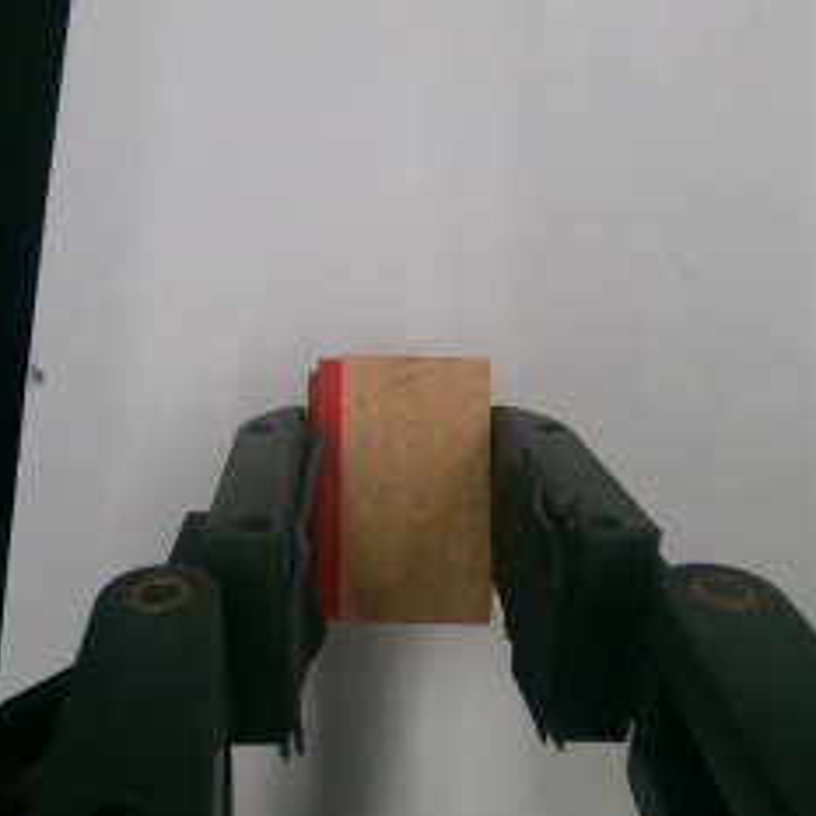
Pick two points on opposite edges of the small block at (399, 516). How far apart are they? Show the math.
Real size ~ 2.9 cm
Edge pixels: (399, 358), (399, 621)
Apparent size = 621 - 358 = 263 px
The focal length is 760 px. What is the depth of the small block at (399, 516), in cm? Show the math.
Distance from the camera = focal length * real size / apparent size = 760 * 2.9 / 263 = 8.4 cm
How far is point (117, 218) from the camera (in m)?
0.134
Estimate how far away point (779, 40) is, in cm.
13.8
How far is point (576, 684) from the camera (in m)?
0.073
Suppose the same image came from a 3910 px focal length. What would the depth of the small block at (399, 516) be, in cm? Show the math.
Distance from the camera = focal length * real size / apparent size = 3910 * 2.9 / 263 = 43.1 cm
